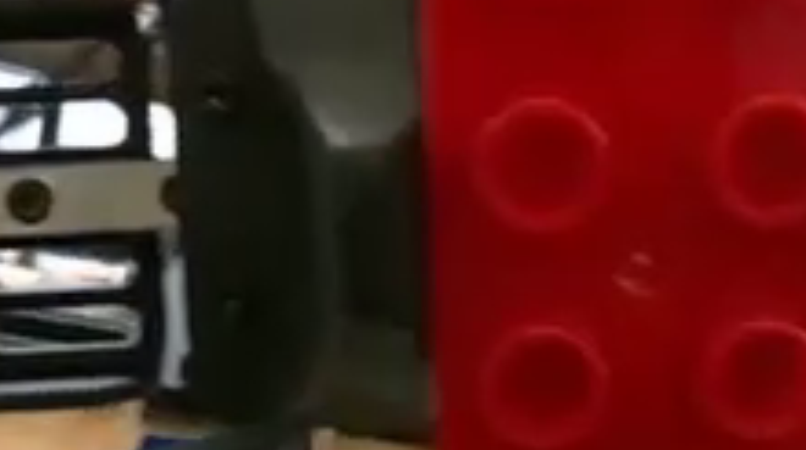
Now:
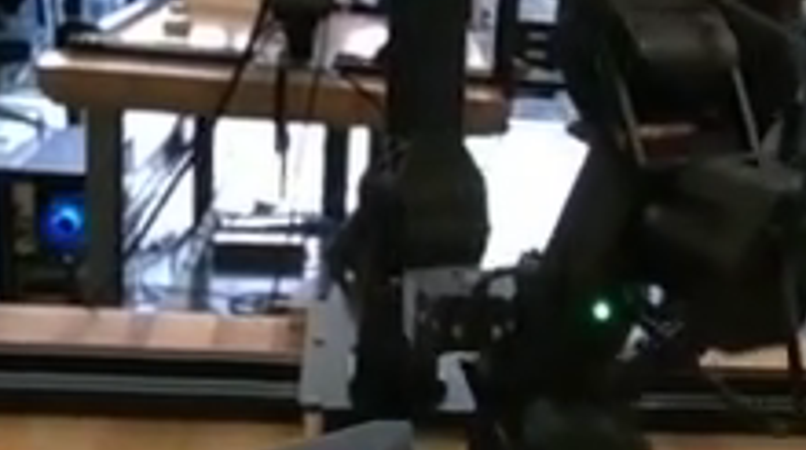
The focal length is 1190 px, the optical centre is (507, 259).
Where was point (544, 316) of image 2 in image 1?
moved
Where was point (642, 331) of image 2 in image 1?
moved
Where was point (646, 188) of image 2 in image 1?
moved
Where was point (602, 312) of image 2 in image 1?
moved
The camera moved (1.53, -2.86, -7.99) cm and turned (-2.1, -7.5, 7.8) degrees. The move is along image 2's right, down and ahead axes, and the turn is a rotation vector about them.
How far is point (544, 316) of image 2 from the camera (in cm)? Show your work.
In image 1: it moved, so can't triangulate
Estimated depth: about 55.1 cm
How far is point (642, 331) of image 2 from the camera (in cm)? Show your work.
In image 1: it moved, so can't triangulate
Estimated depth: about 54.8 cm
